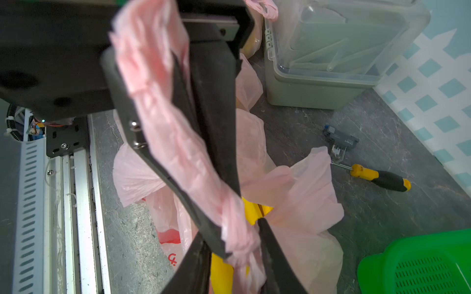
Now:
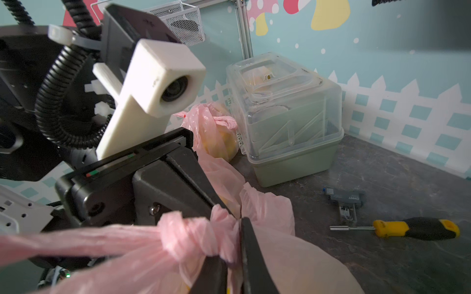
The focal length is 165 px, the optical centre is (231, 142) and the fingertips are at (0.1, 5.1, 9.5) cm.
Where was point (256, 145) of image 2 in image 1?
[292, 54]
